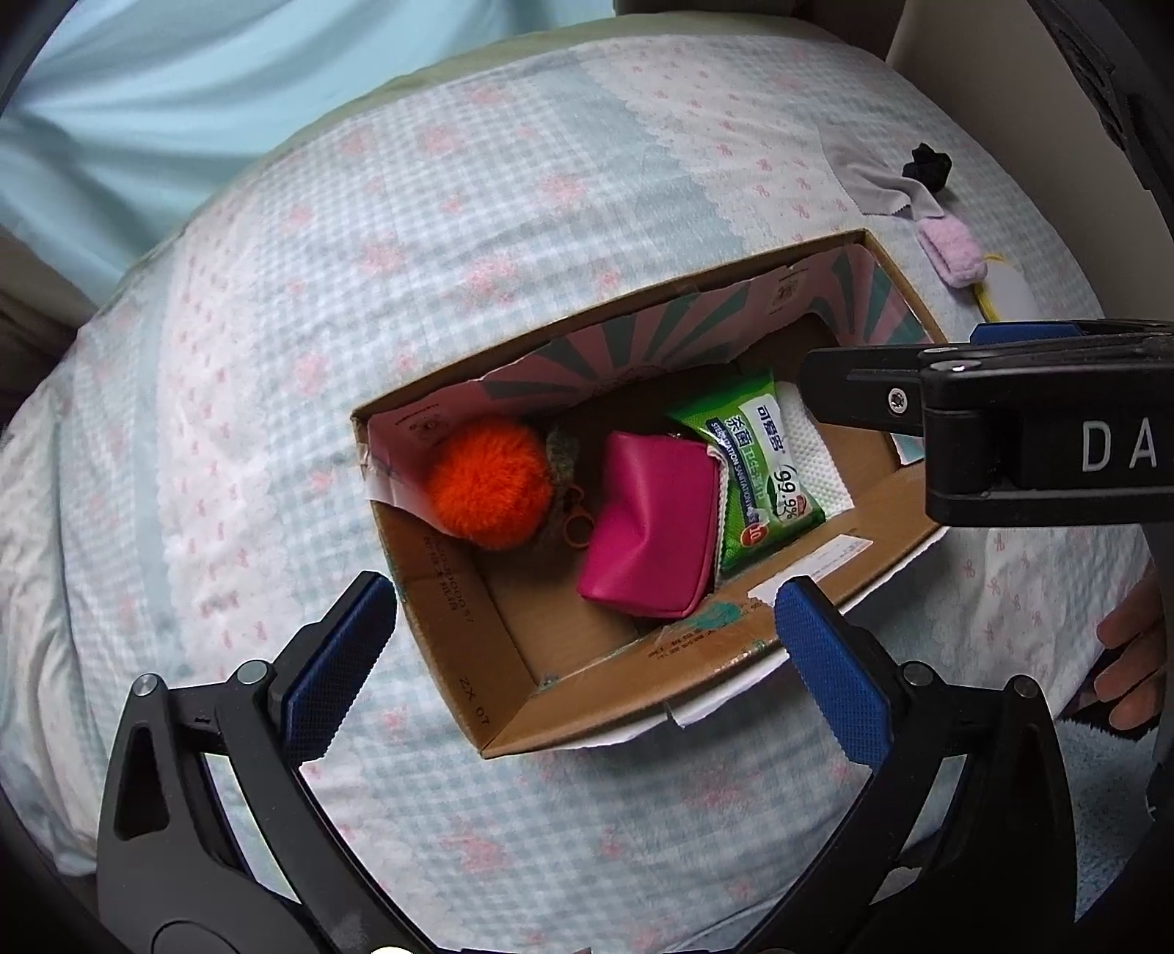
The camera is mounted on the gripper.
If you stood behind the camera looking the way it points, which hand would be on the side of the grey cloth at (x=878, y=190): right or left?
right
Laying a cloth over one half of the frame, right or left, which half leaves the part of the grey cloth at (x=878, y=190) covered?
right
